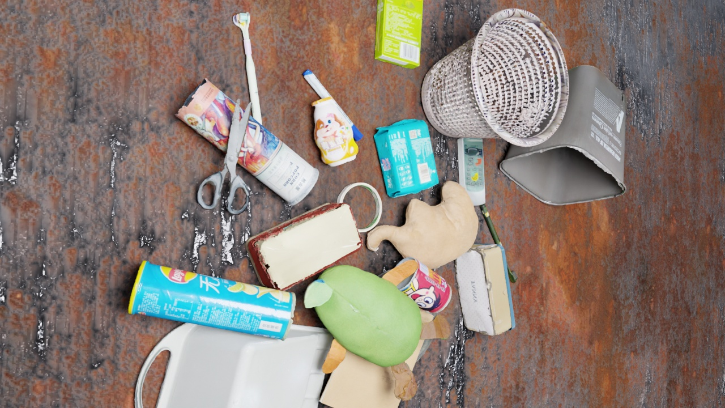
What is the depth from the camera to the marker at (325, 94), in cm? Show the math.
Edges: (304, 70), (360, 139)
Actual span across the view ≈ 14.9 cm
Span in the image = √((360 − 304)² + (139 − 70)²) = 89 px
Focal length ≈ 520 px
Distance from the camera = focal length × actual span ÷ span in the image = 520 × 14.9 ÷ 89 = 87.1 cm
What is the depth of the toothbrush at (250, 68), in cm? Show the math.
Edges: (240, 12), (252, 117)
Actual span across the view ≈ 16.1 cm
Span in the image = √((252 − 240)² + (117 − 12)²) = 106 px
Distance from the camera = focal length × actual span ÷ span in the image = 520 × 16.1 ÷ 106 = 79.0 cm
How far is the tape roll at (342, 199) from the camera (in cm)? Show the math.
Edges: (346, 186), (376, 226)
Actual span across the view ≈ 8.6 cm
Span in the image = √((376 − 346)² + (226 − 186)²) = 50 px
Distance from the camera = focal length × actual span ÷ span in the image = 520 × 8.6 ÷ 50 = 89.4 cm
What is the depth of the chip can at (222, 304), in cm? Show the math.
Edges: (132, 287), (292, 319)
Actual span across the view ≈ 22.4 cm
Span in the image = √((292 − 132)² + (319 − 287)²) = 163 px
Distance from the camera = focal length × actual span ÷ span in the image = 520 × 22.4 ÷ 163 = 71.5 cm
